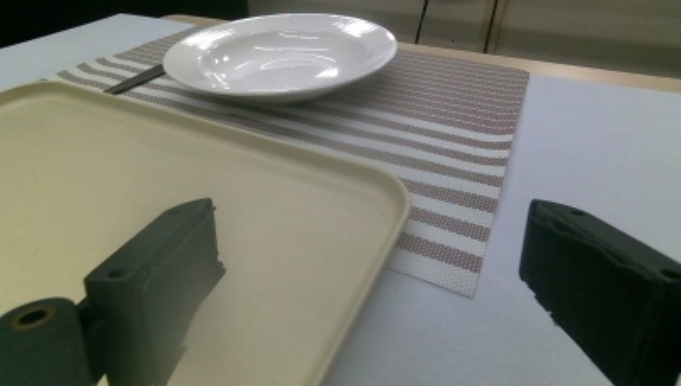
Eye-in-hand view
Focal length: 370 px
Operator: Find the depth of the point at 430,270. (Unit: cm) Format: JSON
Robot: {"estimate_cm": 17.9}
Operator: Less than 40 centimetres from the camera: is that where the point at 383,142 is? Format: JSON
Robot: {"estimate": true}
Operator: Depth of the point at 385,12 from the viewer in cm? Format: JSON
Robot: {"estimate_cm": 118.1}
Operator: Tell which is farther away: the point at 240,174 or the point at 602,118. Format: JSON
Robot: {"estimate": "point at 602,118"}
Operator: Which is further into the scene, the point at 415,228 or the point at 267,304? Format: JSON
Robot: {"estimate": "point at 415,228"}
Operator: Can you estimate how far the point at 430,270 is from the point at 602,118 in cm? Format: JSON
Robot: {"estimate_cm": 21.5}
